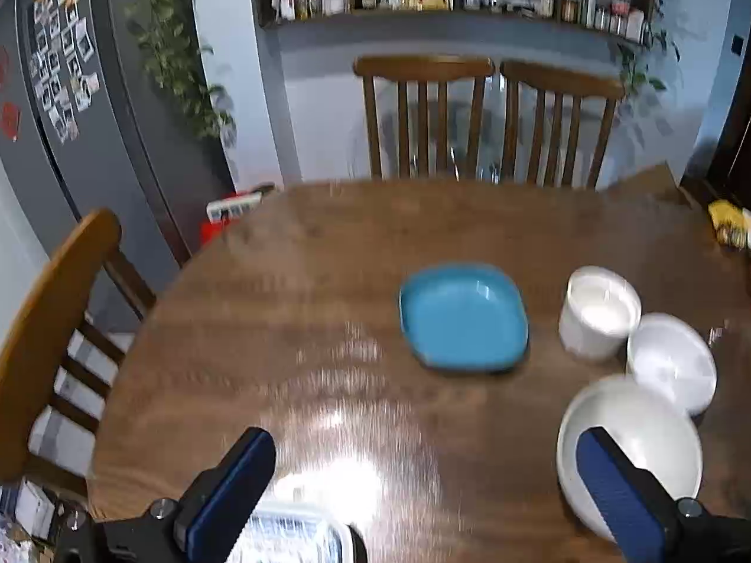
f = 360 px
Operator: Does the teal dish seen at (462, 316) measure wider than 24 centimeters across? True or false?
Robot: False
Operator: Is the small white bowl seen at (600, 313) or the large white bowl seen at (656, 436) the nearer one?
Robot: The large white bowl
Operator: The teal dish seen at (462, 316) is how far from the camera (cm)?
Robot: 37.5 centimeters
